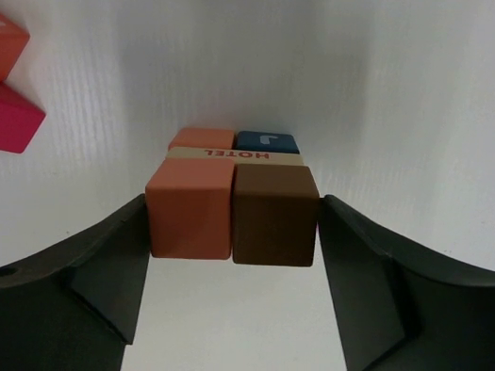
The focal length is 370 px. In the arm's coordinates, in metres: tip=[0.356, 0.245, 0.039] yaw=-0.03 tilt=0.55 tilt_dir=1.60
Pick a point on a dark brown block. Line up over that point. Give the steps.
Dark brown block: pixel (276, 197)
Spot straight below the gripper: (235, 203)
Gap right in the picture: about 0.015 m
Gap up in the picture: about 0.010 m
Picture right, in the arm's axes = (cos(yaw), sin(yaw)) = (cos(-0.03), sin(-0.03)) = (1.000, -0.030)
Picture up, in the arm's axes = (-sin(yaw), cos(yaw)) = (0.030, 1.000)
Move = gap right * picture right + gap up * picture up = 0.015 * (1.000, -0.030) + 0.010 * (0.030, 1.000) = (0.015, 0.010) m
New position = tip + move = (0.356, 0.245) + (0.015, 0.010) = (0.371, 0.255) m
Distance to move = sqrt(0.015^2 + 0.010^2) = 0.018 m
Lined up before moving (within 0.02 m)? 0.018 < 0.02, so yes
